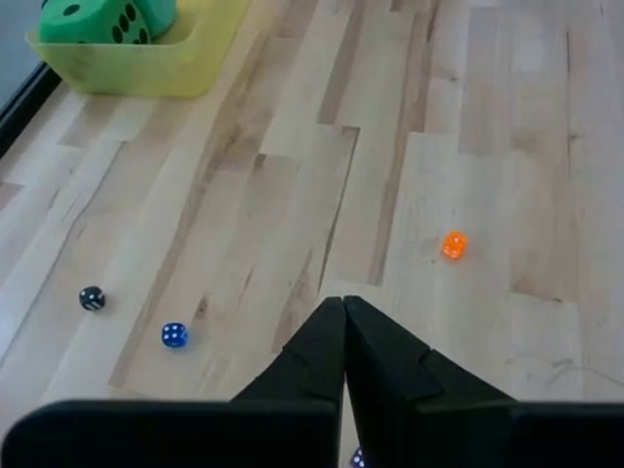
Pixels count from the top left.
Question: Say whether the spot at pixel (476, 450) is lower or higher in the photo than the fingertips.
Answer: Lower.

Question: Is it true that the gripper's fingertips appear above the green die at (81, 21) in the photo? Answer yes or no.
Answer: No.

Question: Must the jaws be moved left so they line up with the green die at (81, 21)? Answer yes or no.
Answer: yes

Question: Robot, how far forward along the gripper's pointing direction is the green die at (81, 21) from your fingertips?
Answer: 34.7 cm forward.

